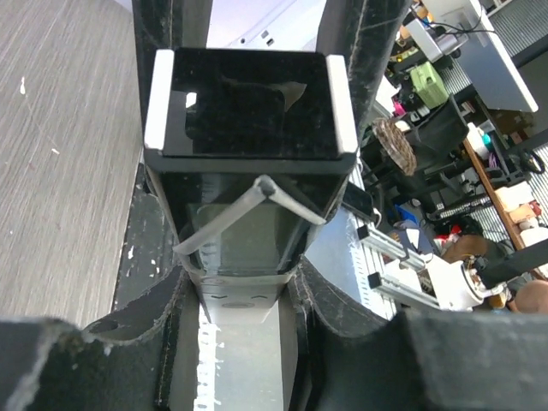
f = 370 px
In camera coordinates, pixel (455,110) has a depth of 2507 mm.
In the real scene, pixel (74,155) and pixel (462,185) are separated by 3152 mm, point to point.
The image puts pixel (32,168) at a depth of 372 mm.
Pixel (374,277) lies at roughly 749 mm from the camera.
